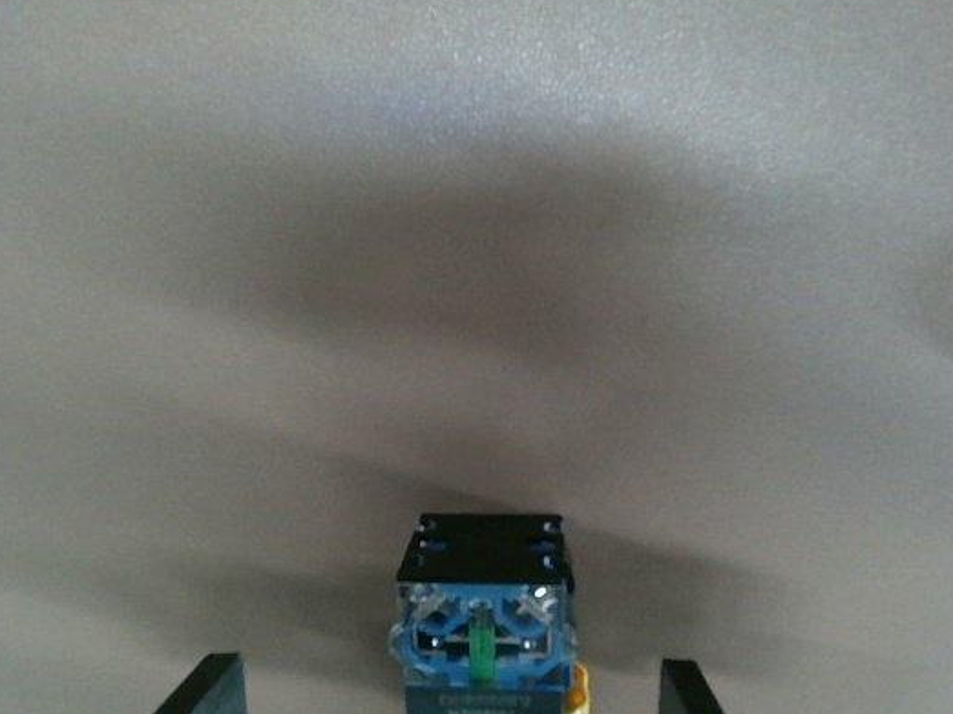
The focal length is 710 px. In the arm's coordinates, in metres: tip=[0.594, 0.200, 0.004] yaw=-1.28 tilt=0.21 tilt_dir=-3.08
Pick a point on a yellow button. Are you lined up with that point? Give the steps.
Yellow button: pixel (482, 691)
Spot straight below the gripper: (458, 674)
Offset right in the image ~ 0.008 m
Offset up in the image ~ 0.011 m (measured in the arm's xy plane; from this camera angle, the point appears below the landing spot)
Image right, in the arm's axes = (cos(yaw), sin(yaw)) = (cos(-1.28), sin(-1.28)) = (0.287, -0.958)
Image up, in the arm's axes = (-sin(yaw), cos(yaw)) = (0.958, 0.287)
Move = offset right * image right + offset up * image up = 0.008 * (0.287, -0.958) + 0.011 * (0.958, 0.287) = (0.013, -0.005) m
Target = tip + move = (0.594, 0.200) + (0.013, -0.005) = (0.607, 0.195) m
Distance to move = sqrt(0.013**2 + (-0.005)**2) = 0.014 m
Lined up (within 0.02 m)? 0.014 < 0.02, so yes
